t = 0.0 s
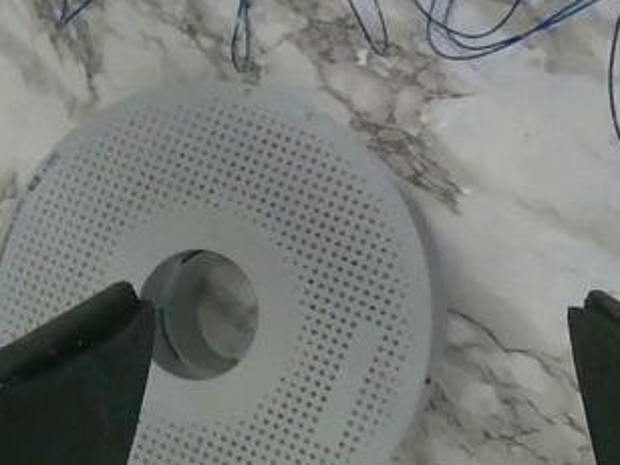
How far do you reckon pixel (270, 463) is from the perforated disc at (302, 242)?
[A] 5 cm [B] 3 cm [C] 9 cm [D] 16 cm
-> [C]
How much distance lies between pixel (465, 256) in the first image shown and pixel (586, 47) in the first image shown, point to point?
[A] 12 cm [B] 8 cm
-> [A]
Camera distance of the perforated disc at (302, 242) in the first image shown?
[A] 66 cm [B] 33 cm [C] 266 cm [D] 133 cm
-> [B]
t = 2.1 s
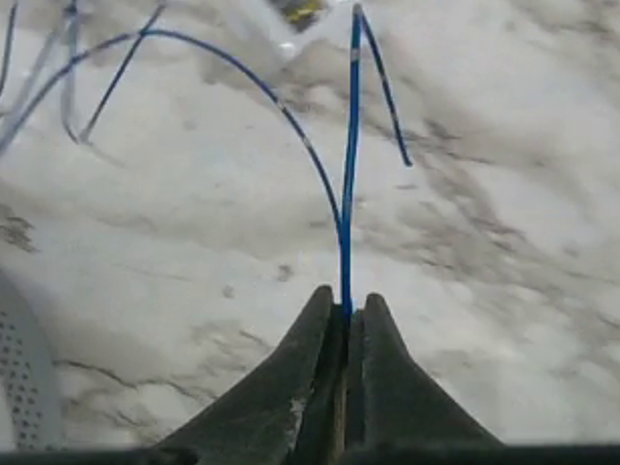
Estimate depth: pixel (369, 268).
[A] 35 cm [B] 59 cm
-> [A]
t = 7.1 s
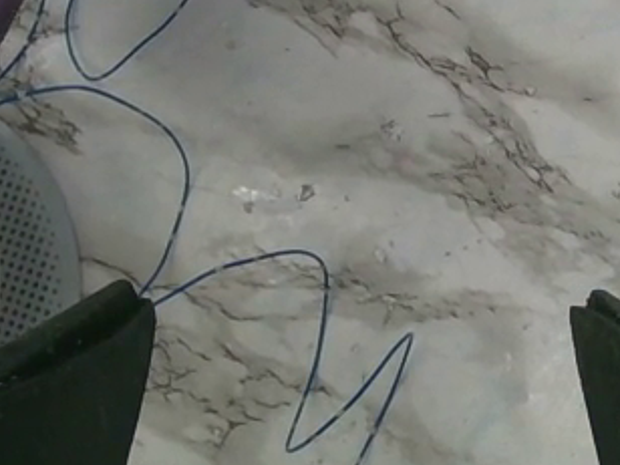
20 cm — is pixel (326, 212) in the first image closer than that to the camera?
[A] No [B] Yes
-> [A]
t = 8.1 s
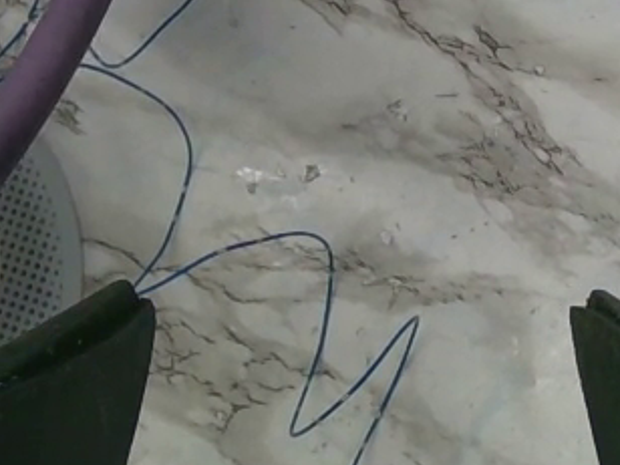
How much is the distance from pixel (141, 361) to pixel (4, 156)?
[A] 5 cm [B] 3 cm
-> [A]
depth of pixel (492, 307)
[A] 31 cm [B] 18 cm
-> [A]
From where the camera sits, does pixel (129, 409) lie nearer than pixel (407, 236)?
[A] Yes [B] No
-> [A]
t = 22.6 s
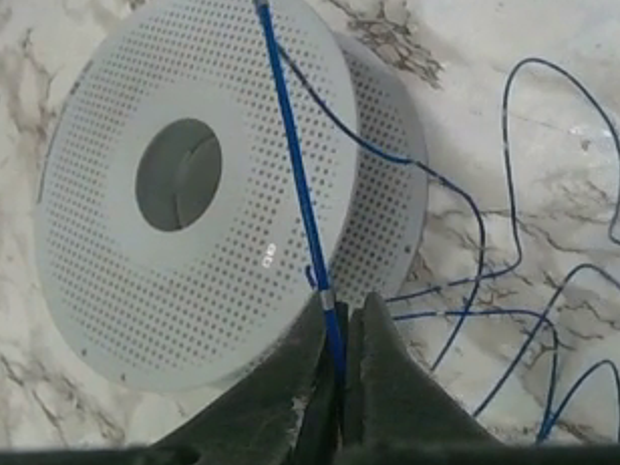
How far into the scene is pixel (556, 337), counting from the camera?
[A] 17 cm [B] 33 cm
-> [B]
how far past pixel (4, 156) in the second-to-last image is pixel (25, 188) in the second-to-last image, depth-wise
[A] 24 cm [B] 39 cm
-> [A]
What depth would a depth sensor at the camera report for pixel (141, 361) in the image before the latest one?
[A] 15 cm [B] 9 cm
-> [A]
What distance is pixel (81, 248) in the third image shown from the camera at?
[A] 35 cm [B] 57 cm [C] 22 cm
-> [A]
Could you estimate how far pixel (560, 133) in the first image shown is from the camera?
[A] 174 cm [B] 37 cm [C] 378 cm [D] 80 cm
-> [B]
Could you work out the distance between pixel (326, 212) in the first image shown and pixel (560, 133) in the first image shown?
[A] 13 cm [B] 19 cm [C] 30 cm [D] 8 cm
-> [A]
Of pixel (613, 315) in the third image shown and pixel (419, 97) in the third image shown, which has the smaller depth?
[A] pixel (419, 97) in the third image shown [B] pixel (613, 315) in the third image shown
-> [B]
